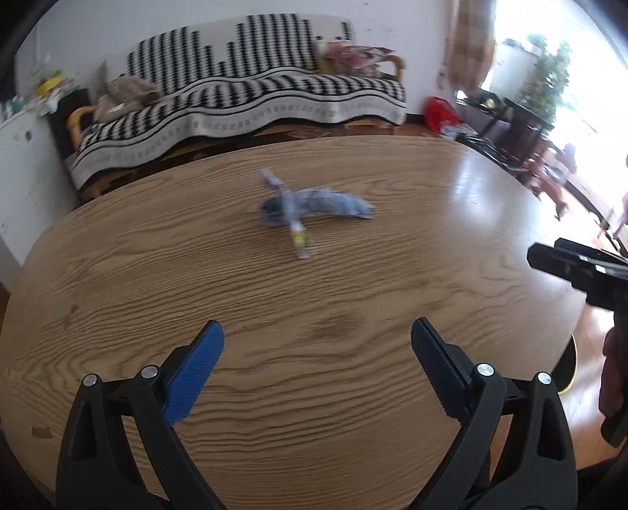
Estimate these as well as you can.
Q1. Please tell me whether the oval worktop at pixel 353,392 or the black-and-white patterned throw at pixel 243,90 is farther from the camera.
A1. The black-and-white patterned throw

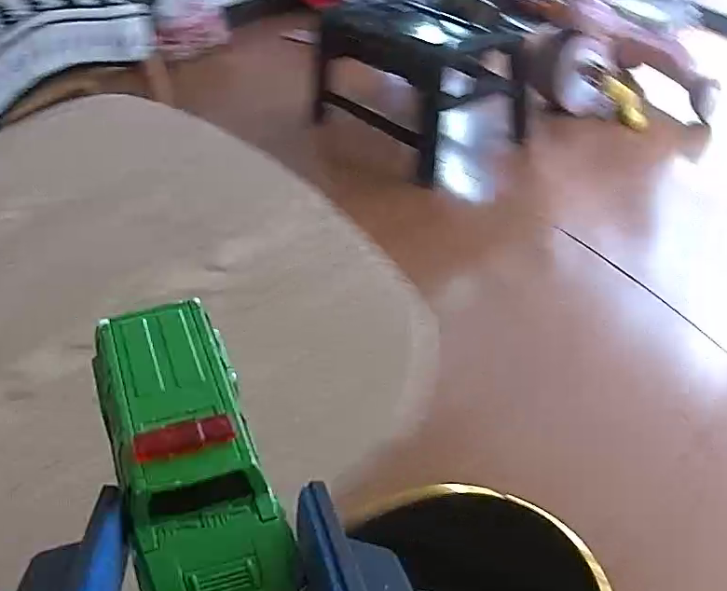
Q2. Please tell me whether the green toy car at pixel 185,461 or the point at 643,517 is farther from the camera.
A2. The point at 643,517

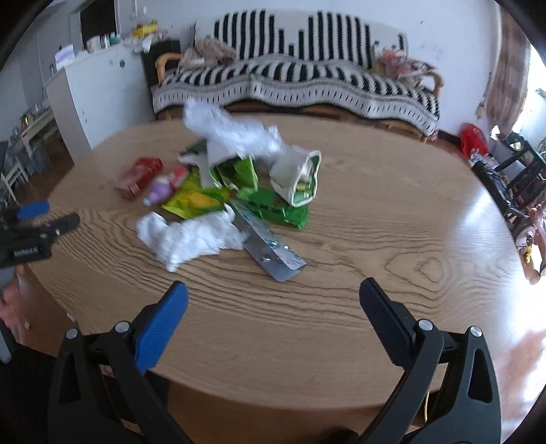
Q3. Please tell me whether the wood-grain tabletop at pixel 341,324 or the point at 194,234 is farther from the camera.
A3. The point at 194,234

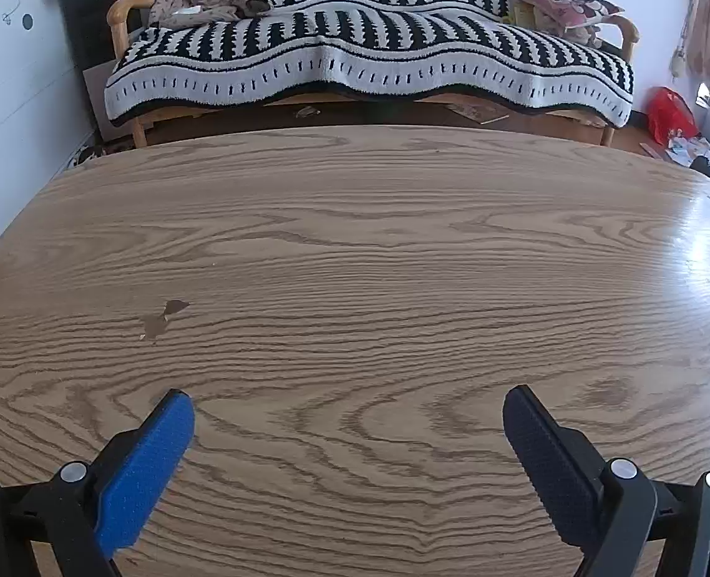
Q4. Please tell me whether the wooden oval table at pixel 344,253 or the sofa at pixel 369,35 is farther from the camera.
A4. The sofa

